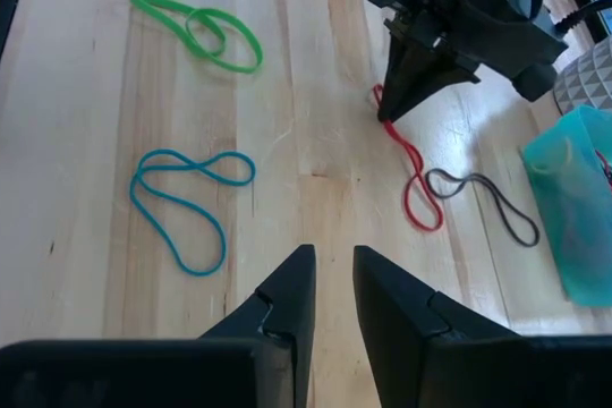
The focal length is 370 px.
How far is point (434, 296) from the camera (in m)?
0.07
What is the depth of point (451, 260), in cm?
29.8
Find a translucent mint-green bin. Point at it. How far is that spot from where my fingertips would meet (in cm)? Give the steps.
Where the fingertips would meet: at (343, 265), depth ≈ 10.9 cm
Translucent mint-green bin: at (605, 279), depth ≈ 30.5 cm
Ahead = object depth - fingertip depth = 30.5 - 10.9 = 19.6 cm
Right of the fingertips ≈ 23.8 cm
Down from the fingertips ≈ 4.6 cm
Distance = sqrt(ahead^2 + right^2 + down^2) = sqrt(19.6^2 + 23.8^2 + 4.6^2) = 31.2 cm
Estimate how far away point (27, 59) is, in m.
0.22
